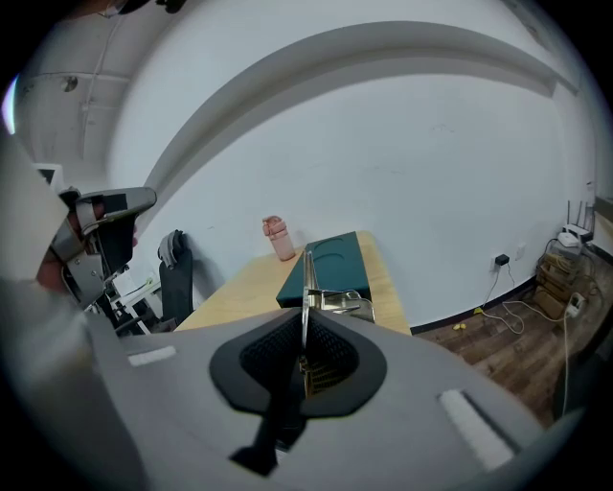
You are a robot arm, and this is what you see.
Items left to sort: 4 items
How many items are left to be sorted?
There are 4 items left to be sorted.
Range to the spot at (x=339, y=278) in meters?
0.22 metres.
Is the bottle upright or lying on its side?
It is upright.
Which is the more faraway one, the spot at (x=244, y=144) or the dark teal rectangular container at (x=329, y=265)?
The spot at (x=244, y=144) is farther.
What depth would a depth sensor at the camera report for the light wooden table at (x=239, y=287) in meters?
The depth is 0.48 metres.
does the pink plastic bottle at (x=279, y=238) exceed 0.4 metres in distance from the camera
yes
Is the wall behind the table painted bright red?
No, the wall is white.
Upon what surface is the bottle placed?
A light wooden table.
